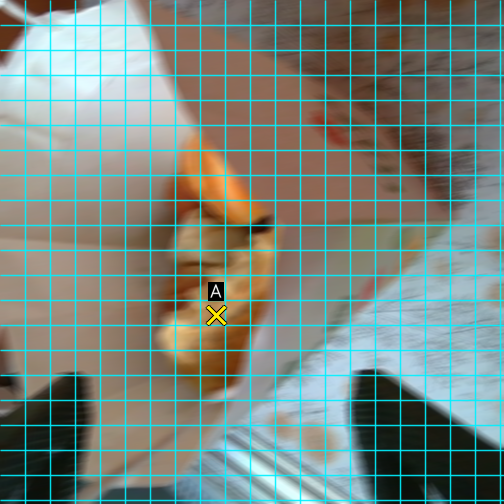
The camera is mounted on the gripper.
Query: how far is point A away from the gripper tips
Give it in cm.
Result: around 12.2 cm
